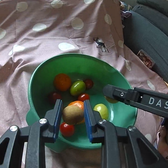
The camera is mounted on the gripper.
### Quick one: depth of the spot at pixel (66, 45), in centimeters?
38.7

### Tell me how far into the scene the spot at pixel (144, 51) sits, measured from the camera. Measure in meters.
0.501

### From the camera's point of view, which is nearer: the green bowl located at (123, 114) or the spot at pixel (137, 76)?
green bowl located at (123, 114)

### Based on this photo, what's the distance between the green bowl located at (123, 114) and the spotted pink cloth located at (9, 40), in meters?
0.465

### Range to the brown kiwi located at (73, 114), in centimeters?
11.4

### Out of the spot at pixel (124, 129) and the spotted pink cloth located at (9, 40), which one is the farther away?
spotted pink cloth located at (9, 40)

